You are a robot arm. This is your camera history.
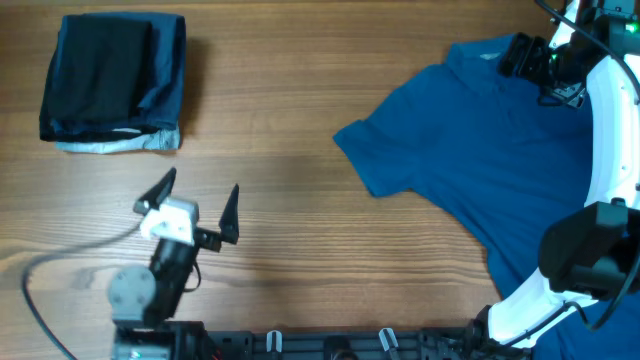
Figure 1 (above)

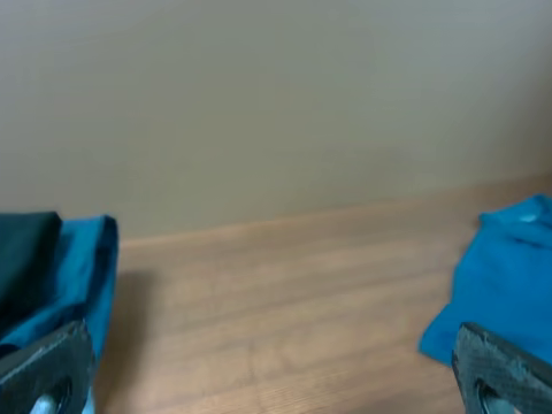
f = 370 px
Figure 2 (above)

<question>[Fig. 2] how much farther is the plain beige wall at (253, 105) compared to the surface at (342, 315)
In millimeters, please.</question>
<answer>Depth difference is 129 millimetres.</answer>
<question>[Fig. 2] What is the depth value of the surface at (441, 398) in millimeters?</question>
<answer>343 millimetres.</answer>
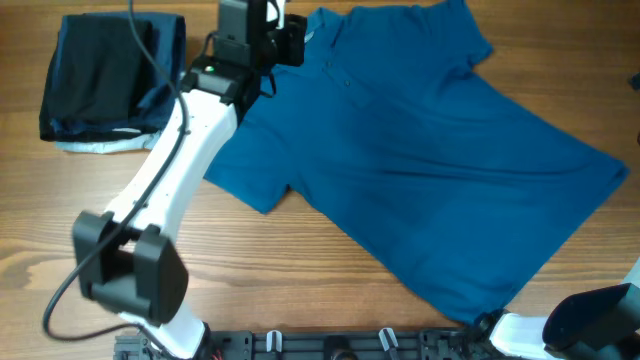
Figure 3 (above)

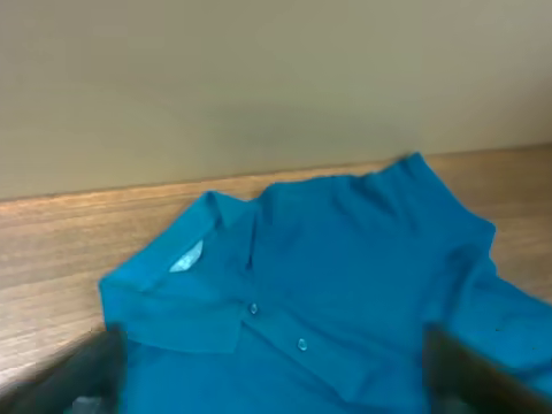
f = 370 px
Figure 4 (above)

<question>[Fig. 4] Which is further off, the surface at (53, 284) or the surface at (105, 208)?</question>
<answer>The surface at (105, 208) is the farther one.</answer>
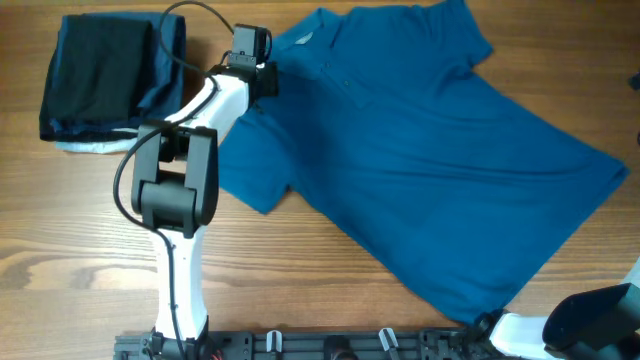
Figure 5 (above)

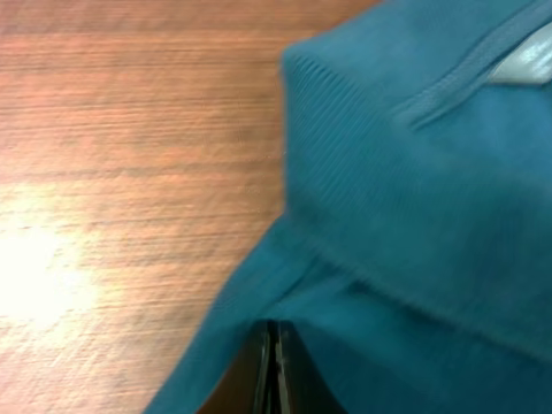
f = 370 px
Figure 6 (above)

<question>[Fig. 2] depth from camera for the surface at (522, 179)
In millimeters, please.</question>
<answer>Its depth is about 786 millimetres.</answer>
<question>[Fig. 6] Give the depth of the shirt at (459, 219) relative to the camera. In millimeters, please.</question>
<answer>About 109 millimetres.</answer>
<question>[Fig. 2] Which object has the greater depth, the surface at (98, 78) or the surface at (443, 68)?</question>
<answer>The surface at (443, 68) is more distant.</answer>
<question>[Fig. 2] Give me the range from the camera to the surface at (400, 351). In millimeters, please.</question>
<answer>Close to 394 millimetres.</answer>
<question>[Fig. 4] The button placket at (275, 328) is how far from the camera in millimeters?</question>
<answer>Roughly 378 millimetres from the viewpoint.</answer>
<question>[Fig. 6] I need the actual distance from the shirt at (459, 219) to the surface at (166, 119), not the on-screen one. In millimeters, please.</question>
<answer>Best guess: 93 millimetres.</answer>
